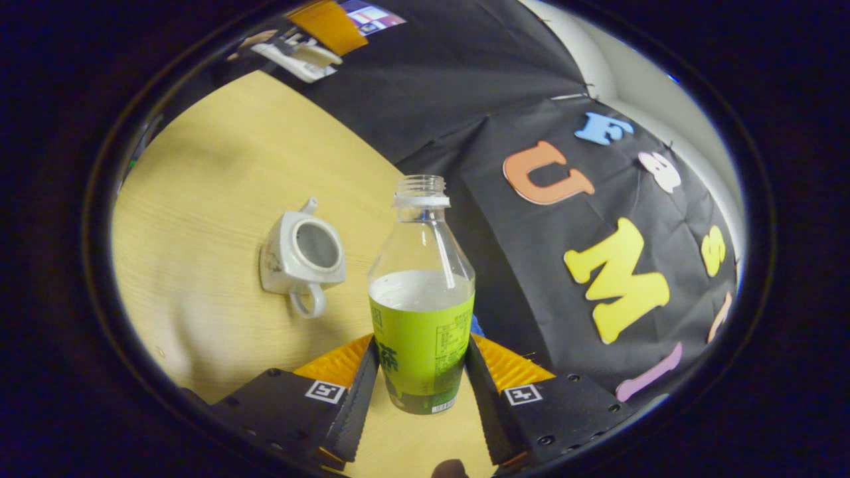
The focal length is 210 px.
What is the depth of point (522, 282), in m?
0.58
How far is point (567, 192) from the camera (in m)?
0.62
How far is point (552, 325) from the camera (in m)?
0.48
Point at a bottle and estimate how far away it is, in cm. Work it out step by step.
Pixel: (420, 273)
Endpoints: (369, 294), (473, 294)
Size in pixels = 473 − 369 = 104 px
Physical size ≈ 5.4 cm
Depth = focal length × physical size / size in pixels = 210 × 5.4 / 104 = 10.9 cm
